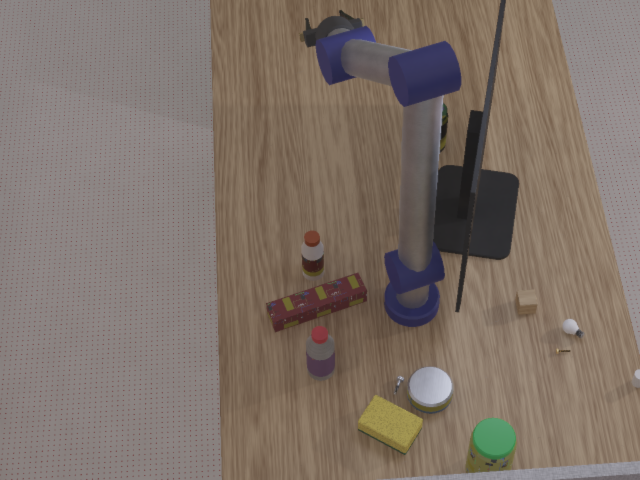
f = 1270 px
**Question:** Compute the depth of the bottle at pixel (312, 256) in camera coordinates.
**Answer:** 8.0 feet

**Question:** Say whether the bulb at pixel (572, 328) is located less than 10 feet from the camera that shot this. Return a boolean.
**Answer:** true

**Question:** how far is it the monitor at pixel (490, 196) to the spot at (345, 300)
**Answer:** 1.3 feet

